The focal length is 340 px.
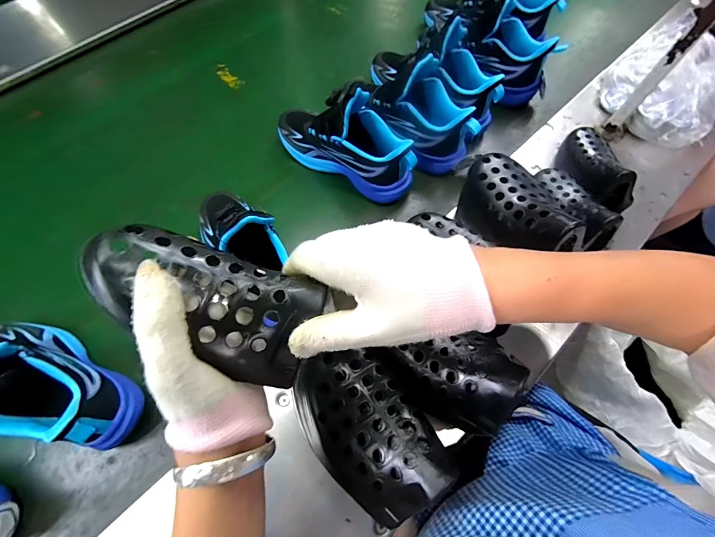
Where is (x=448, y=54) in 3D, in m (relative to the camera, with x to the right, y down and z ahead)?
(0.154, -0.363, 0.571)

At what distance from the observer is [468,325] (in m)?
0.190

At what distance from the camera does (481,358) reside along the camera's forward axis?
0.876 ft

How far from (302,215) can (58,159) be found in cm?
46.2

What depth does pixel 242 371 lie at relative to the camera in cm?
21.2

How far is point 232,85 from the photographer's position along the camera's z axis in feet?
2.195

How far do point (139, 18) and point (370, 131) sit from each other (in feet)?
2.011

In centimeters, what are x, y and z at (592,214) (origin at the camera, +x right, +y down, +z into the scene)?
(30.4, -7.0, 43.4)

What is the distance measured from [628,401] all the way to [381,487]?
0.497 meters

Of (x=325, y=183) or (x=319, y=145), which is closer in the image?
(x=319, y=145)

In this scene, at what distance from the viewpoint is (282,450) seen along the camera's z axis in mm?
480

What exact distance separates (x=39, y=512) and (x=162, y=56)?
32.80 inches

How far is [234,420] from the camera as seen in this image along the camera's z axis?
0.199 metres

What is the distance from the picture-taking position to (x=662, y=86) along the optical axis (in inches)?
24.66

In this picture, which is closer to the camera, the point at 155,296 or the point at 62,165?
the point at 155,296

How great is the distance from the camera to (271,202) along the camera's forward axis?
0.565m

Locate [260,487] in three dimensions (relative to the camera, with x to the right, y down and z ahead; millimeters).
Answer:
(-65, 147, 226)

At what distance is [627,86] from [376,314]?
723 mm

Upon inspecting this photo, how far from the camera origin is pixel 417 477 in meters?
0.242

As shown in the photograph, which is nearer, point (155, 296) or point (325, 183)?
point (155, 296)

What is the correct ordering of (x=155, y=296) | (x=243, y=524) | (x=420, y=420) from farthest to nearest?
(x=420, y=420), (x=243, y=524), (x=155, y=296)

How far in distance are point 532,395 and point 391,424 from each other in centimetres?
26.2

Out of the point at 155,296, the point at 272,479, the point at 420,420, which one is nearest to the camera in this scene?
the point at 155,296
